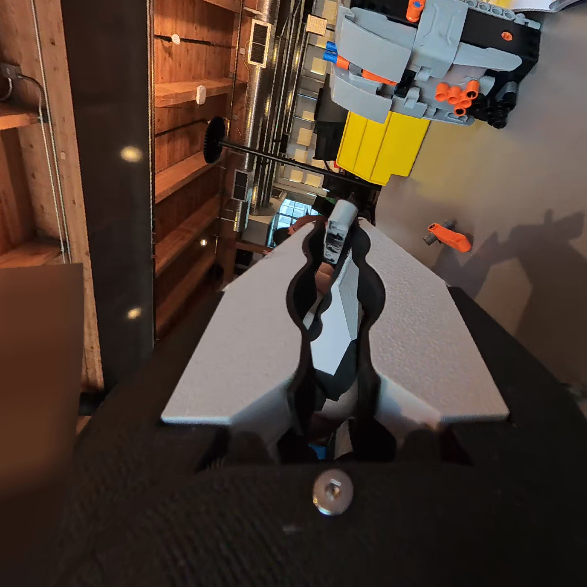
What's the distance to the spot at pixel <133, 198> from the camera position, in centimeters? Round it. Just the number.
364
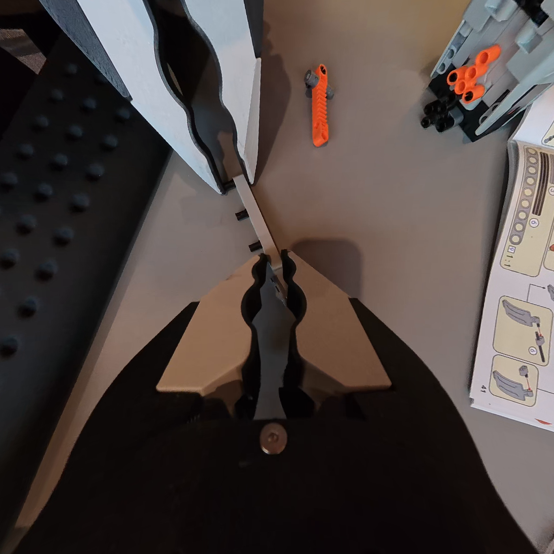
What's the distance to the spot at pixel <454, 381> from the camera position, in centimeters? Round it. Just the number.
14
